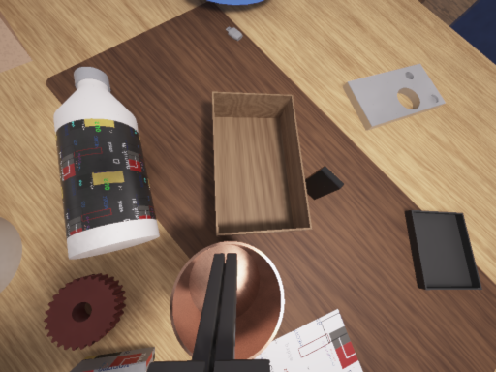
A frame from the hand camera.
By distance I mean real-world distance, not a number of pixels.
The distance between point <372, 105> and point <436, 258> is 21.7 centimetres.
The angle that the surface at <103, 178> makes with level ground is 17 deg.
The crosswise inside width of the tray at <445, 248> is 7.3 centimetres.
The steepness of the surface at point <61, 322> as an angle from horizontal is 0 deg.
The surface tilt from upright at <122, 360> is 1 deg.
